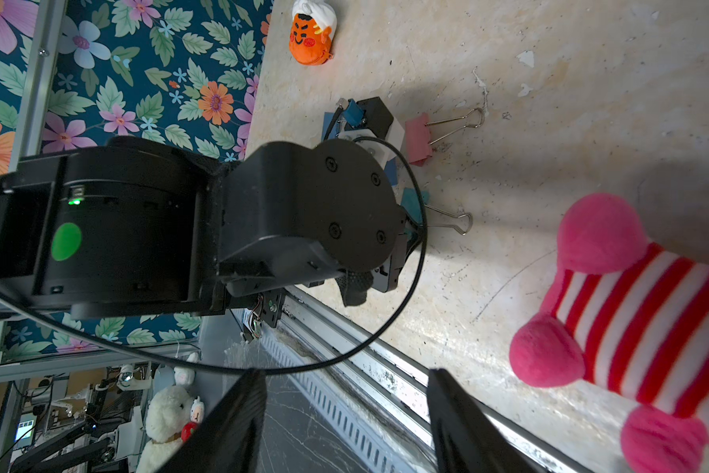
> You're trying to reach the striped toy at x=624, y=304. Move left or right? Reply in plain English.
The answer is right.
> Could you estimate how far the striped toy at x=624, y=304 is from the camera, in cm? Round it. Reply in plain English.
Looks like 14 cm.
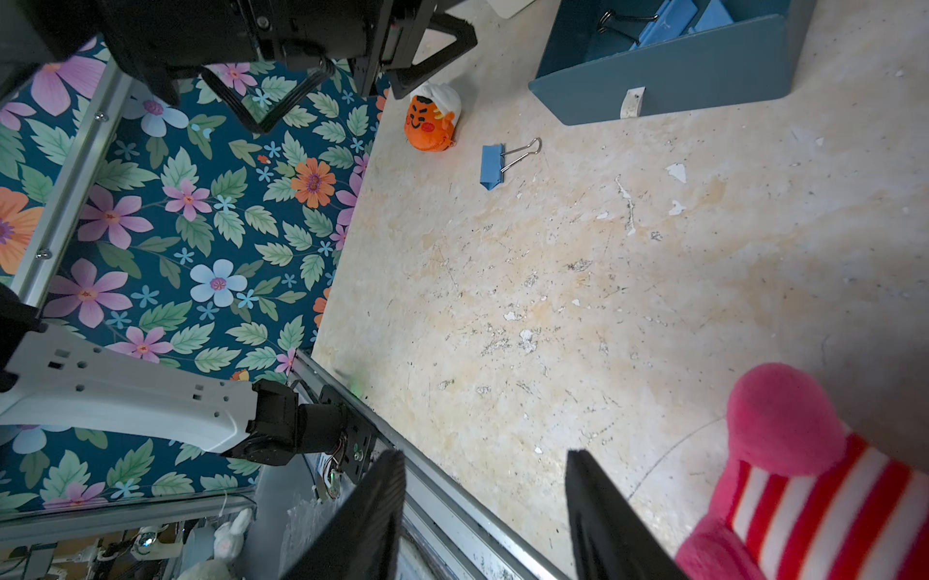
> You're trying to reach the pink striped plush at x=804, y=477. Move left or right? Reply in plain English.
The answer is right.
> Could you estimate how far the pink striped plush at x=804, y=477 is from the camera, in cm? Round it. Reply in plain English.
Looks like 13 cm.
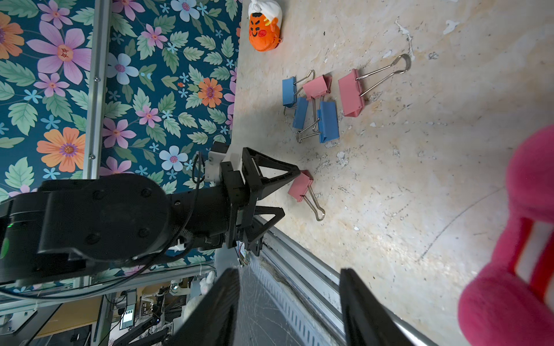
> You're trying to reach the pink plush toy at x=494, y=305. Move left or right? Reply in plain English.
The answer is right.
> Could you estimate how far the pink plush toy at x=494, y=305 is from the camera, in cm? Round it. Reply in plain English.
Looks like 9 cm.
